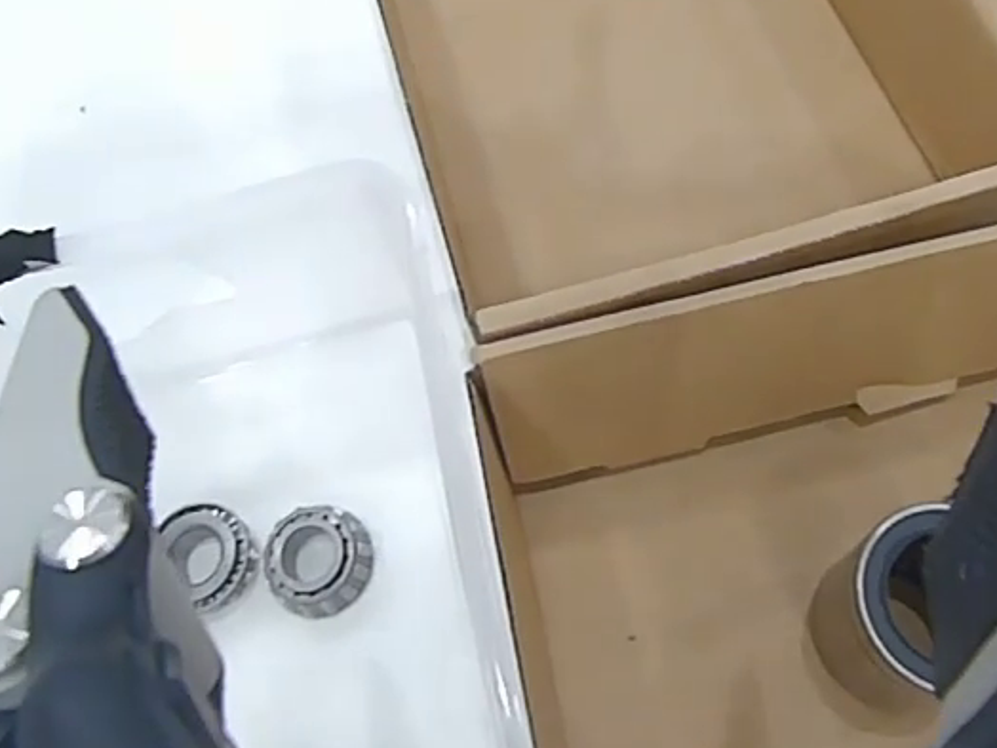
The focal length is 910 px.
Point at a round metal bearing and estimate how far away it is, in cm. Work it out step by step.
Pixel: (318, 558)
Endpoints: (319, 505), (319, 617)
Size in the image = 617 - 505 = 112 px
True size ≈ 3.8 cm
Depth = focal length · true size / size in the image = 910 · 3.8 / 112 = 30.9 cm
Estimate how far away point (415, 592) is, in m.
0.320
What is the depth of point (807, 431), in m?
0.331
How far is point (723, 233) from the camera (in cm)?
37.3
